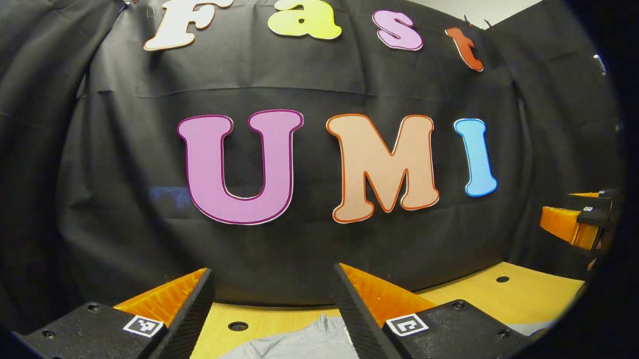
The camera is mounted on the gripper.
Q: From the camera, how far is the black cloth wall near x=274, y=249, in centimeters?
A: 56.7 cm
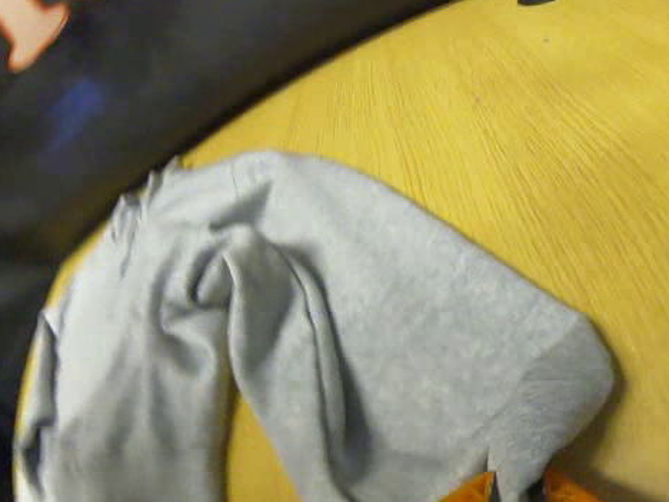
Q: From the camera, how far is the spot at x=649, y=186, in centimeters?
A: 19.1 cm
